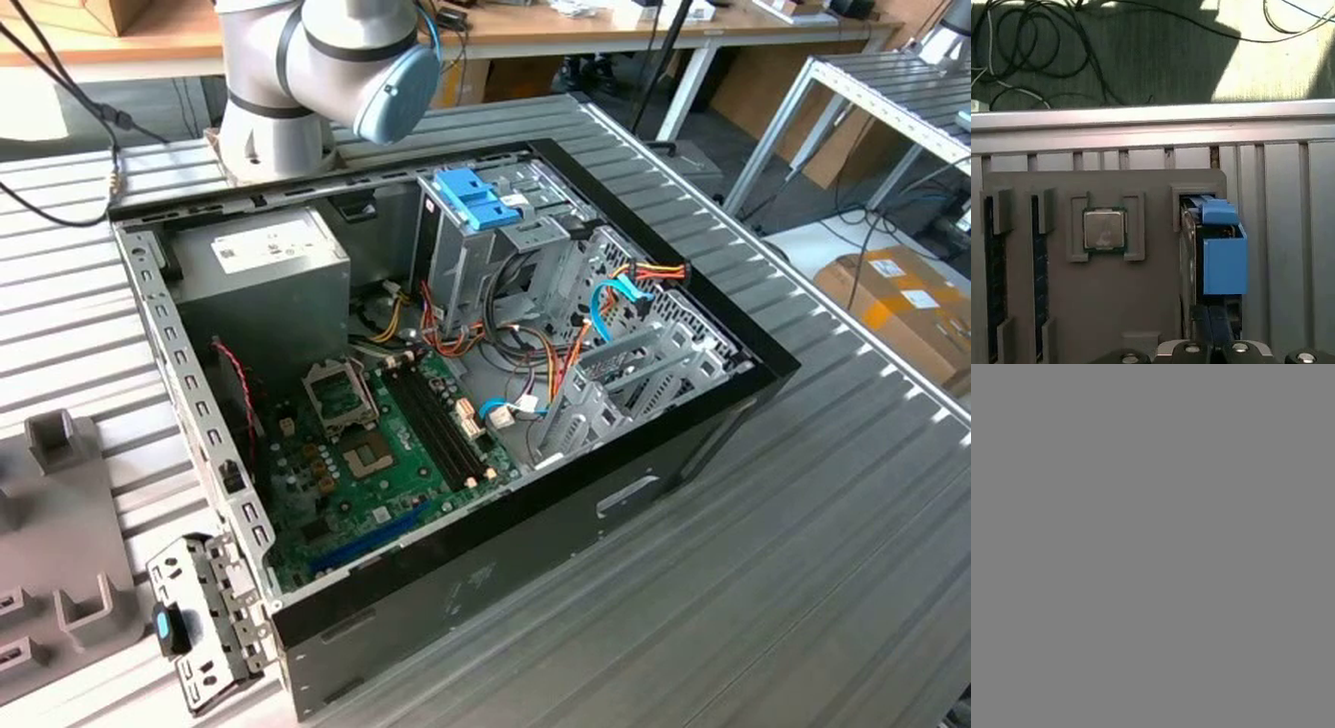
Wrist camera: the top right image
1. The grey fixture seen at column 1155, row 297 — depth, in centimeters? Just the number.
32.7
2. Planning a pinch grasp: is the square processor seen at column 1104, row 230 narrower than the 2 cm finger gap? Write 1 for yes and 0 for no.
0
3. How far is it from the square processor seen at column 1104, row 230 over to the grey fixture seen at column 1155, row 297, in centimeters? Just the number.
7.4
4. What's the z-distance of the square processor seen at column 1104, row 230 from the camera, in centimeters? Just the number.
31.2
